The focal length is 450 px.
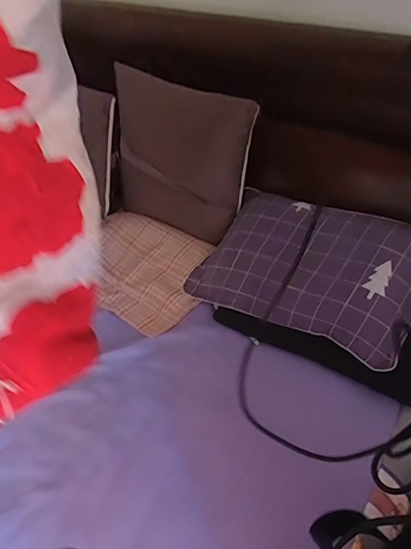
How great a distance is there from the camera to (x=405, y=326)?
0.97m

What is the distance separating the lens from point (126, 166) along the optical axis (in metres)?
1.38

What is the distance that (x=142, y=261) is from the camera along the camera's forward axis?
1.32 m

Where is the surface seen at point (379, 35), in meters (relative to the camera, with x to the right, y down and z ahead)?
(0.389, -0.525, 1.058)

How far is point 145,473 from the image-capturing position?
904mm

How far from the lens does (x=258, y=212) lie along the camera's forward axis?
1205mm

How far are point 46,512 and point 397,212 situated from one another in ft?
3.64

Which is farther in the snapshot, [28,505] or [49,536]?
[28,505]

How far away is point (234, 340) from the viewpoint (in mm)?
1134

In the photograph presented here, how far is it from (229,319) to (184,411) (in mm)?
260

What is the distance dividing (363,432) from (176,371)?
17.78 inches

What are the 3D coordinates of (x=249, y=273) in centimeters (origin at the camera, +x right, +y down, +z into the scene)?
(11.1, 0.1, 112.7)

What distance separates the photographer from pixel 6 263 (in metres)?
0.80

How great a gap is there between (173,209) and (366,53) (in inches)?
24.38

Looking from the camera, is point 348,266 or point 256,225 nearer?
point 348,266

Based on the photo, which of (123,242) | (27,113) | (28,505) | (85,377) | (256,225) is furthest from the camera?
(123,242)

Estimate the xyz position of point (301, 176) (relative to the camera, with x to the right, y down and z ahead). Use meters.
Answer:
(0.291, -0.292, 1.401)

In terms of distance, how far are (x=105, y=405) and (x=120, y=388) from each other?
1.95 inches

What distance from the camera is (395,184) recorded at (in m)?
1.17

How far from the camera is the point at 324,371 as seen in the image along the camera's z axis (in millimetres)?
975

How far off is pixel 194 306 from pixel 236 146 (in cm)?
42.7

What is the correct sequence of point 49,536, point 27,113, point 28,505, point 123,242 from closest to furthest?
point 27,113
point 49,536
point 28,505
point 123,242

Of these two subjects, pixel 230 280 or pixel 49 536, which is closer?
pixel 49 536
